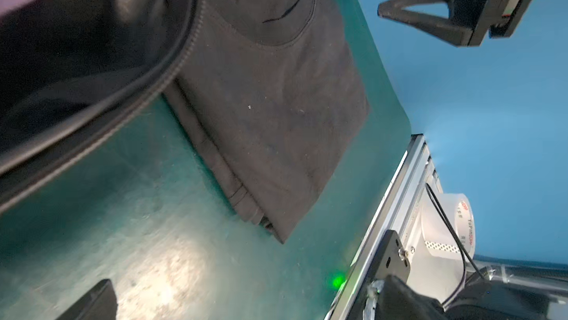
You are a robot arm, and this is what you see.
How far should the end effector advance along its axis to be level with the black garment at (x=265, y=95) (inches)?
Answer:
6.5 in ahead.
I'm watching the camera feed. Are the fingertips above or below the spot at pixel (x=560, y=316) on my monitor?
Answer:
In the image, the fingertips are above the spot at pixel (x=560, y=316).
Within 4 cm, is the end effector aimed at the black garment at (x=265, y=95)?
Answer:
yes
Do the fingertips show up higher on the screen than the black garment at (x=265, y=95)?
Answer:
No.
